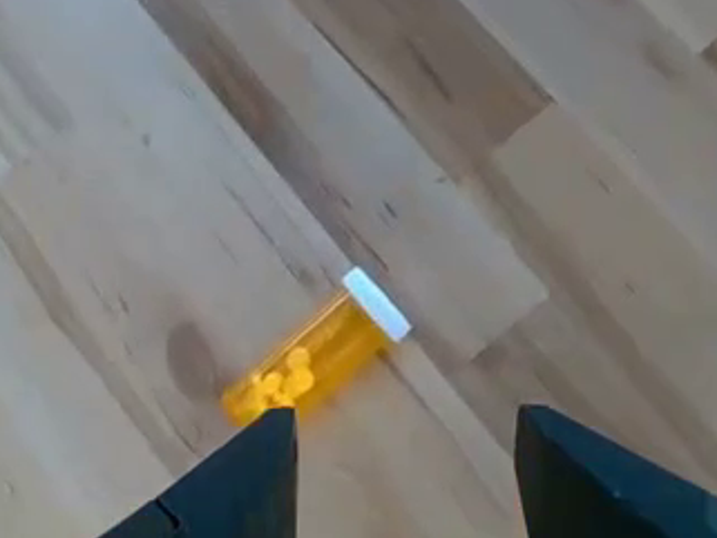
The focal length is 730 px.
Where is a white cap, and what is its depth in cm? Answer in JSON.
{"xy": [376, 306], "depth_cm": 22.6}
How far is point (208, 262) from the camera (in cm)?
25.7
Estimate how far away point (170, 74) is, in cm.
27.0
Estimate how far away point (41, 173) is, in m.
0.27
